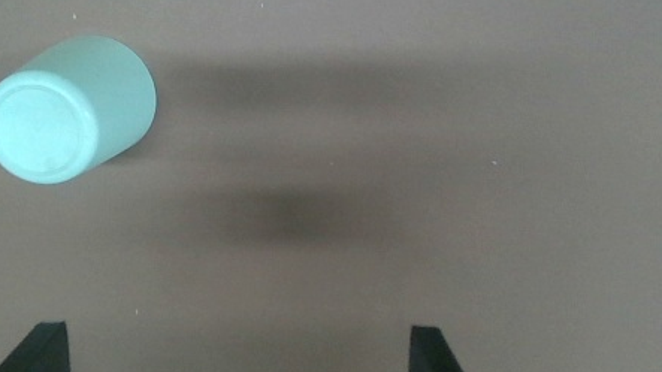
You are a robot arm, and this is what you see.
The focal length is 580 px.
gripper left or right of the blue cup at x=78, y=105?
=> right
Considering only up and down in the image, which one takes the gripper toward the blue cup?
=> up
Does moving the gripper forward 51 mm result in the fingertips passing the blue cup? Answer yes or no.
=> No
